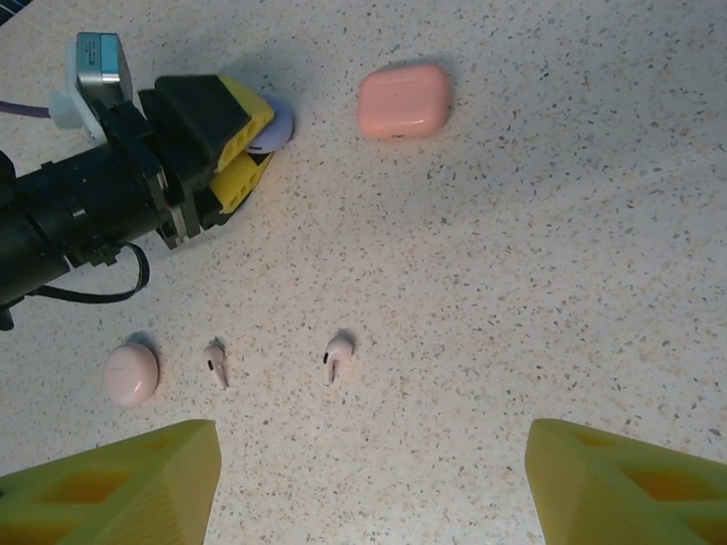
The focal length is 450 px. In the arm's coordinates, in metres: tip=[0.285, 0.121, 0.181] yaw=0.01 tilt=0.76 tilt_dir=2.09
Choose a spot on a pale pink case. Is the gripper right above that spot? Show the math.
Pale pink case: pixel (402, 99)
Spot straight below the gripper: (499, 390)
Error right in the image: about -0.043 m
Error up in the image: about 0.172 m
Image right, in the arm's axes = (cos(yaw), sin(yaw)) = (cos(0.01), sin(0.01)) = (1.000, 0.010)
Image up, in the arm's axes = (-sin(yaw), cos(yaw)) = (-0.010, 1.000)
Move = error right * image right + error up * image up = -0.043 * (1.000, 0.010) + 0.172 * (-0.010, 1.000) = (-0.045, 0.172) m
New position = tip + move = (0.285, 0.121) + (-0.045, 0.172) = (0.240, 0.293) m
Distance to move = sqrt((-0.045)^2 + 0.172^2) = 0.178 m
Lined up (within 0.02 m)? 0.178 >= 0.02, so no
